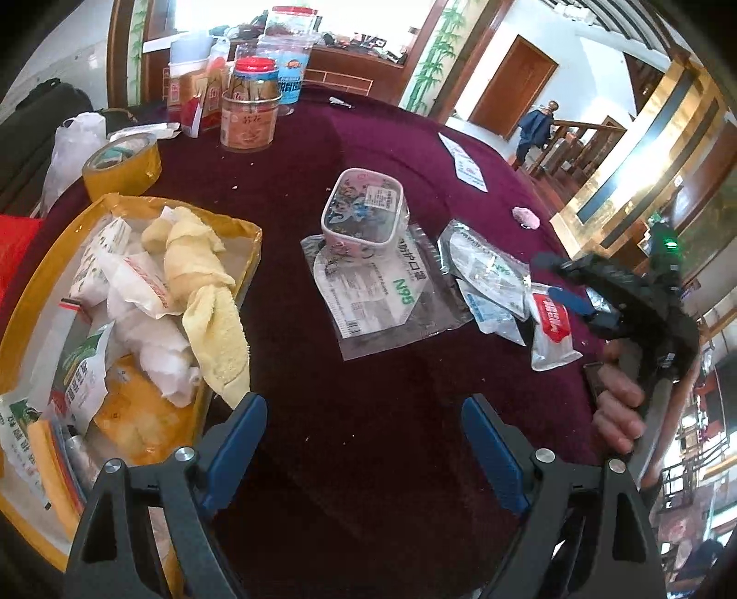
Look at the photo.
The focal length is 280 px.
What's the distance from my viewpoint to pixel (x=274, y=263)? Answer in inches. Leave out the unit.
9.4
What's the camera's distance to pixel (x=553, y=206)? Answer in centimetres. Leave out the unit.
217.1
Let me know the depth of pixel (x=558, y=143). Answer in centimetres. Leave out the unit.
230.0
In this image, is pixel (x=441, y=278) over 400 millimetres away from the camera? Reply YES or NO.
NO.
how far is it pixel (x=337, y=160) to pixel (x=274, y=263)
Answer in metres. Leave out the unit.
0.220
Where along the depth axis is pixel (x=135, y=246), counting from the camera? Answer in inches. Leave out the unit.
6.9
